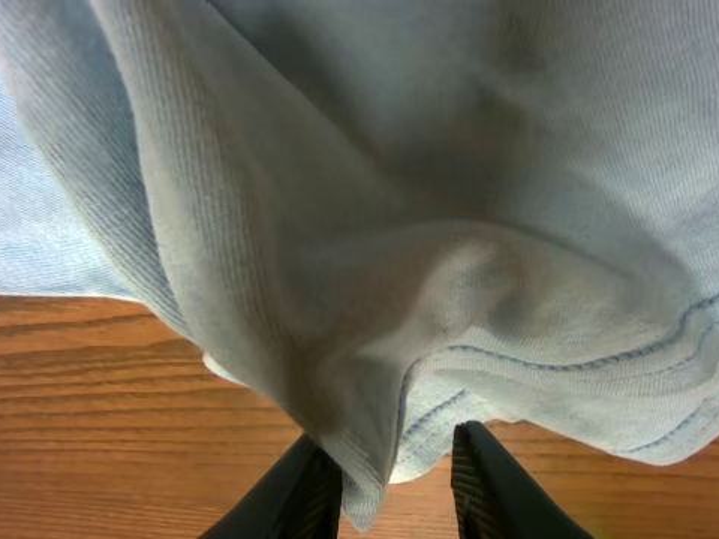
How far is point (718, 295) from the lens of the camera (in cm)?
11.9

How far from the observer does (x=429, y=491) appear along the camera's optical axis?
0.636ft

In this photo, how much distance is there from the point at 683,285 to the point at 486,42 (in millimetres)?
80

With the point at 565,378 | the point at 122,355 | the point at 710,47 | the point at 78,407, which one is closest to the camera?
the point at 710,47

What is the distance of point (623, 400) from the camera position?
140 mm

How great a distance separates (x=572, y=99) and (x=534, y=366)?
0.243 ft

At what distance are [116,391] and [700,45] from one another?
20.9 cm

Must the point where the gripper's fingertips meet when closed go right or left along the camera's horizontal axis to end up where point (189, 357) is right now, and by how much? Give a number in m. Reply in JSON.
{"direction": "left", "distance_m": 0.066}

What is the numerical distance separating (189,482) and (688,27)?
0.236m

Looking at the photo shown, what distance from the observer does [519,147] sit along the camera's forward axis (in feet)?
0.363

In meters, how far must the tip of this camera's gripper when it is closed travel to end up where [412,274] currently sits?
0.041

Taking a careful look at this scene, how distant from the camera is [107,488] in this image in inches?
9.13

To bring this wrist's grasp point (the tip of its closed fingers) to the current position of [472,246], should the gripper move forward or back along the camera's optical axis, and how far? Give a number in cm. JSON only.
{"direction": "forward", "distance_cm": 2.4}

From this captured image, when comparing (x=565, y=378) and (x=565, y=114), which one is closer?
(x=565, y=114)

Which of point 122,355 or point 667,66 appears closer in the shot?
point 667,66

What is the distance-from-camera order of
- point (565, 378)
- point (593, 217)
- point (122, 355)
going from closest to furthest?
point (593, 217)
point (565, 378)
point (122, 355)

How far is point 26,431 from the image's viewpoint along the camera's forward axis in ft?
0.709

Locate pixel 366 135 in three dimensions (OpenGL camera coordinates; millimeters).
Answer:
(2, 32, -116)

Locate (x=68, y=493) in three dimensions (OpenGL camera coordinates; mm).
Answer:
(-138, -106, -240)

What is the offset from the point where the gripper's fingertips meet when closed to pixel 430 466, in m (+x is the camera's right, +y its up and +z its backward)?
(0.020, -0.039, -0.085)

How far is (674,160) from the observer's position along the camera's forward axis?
4.08 inches

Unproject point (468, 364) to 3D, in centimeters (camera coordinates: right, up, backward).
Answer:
(3.3, -2.8, -14.3)

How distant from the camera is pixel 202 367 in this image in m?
0.175

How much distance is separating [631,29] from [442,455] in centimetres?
14.7

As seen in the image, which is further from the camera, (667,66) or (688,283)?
(688,283)

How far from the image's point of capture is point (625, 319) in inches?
4.81

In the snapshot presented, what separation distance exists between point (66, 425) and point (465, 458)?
19.2 cm
